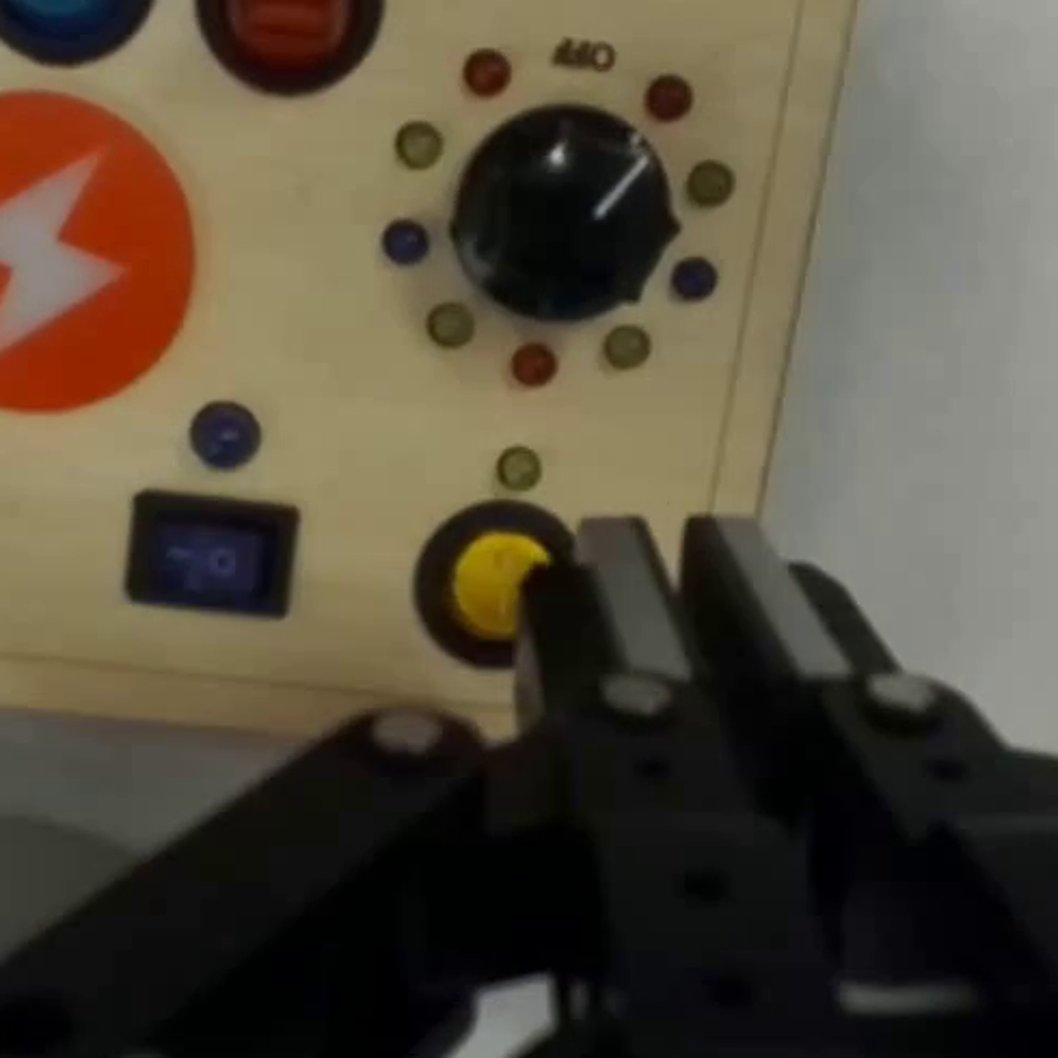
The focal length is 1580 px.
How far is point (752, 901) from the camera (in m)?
0.096
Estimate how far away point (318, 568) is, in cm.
20.7
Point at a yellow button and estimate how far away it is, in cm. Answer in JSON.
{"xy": [473, 586], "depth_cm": 20.5}
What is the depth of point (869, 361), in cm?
23.3
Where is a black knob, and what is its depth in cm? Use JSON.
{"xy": [560, 225], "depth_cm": 18.4}
